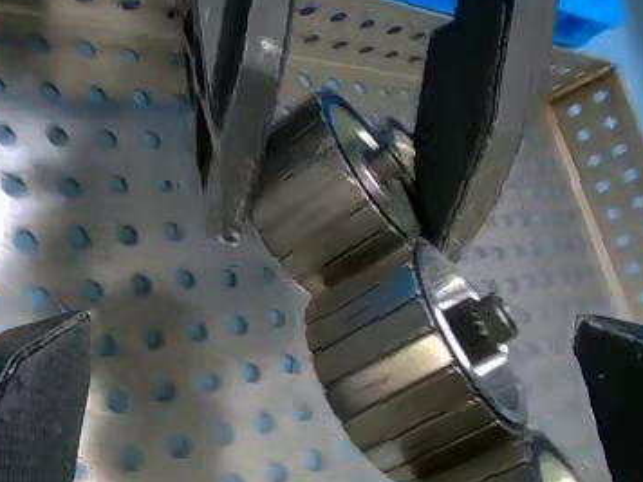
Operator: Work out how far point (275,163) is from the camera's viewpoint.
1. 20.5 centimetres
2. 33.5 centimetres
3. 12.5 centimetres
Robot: 3
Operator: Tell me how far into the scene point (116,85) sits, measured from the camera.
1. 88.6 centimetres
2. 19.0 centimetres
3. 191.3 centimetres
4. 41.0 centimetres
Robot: 2
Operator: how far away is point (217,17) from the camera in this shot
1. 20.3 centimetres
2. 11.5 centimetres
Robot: 2
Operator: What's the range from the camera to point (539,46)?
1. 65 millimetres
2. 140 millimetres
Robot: 2
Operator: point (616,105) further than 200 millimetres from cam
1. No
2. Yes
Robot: 2
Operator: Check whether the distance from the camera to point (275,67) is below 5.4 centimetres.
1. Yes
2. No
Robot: 2
